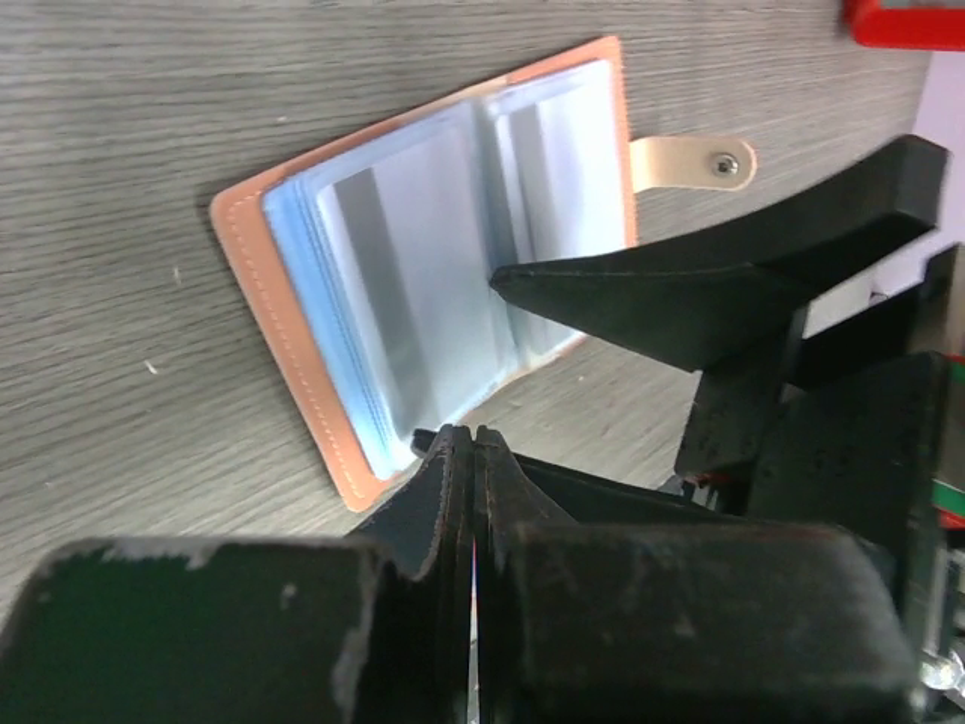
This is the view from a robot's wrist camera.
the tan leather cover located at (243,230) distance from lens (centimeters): 14.2
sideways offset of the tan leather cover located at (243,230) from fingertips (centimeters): left 5.4
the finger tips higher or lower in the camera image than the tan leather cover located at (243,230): lower
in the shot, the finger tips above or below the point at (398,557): above
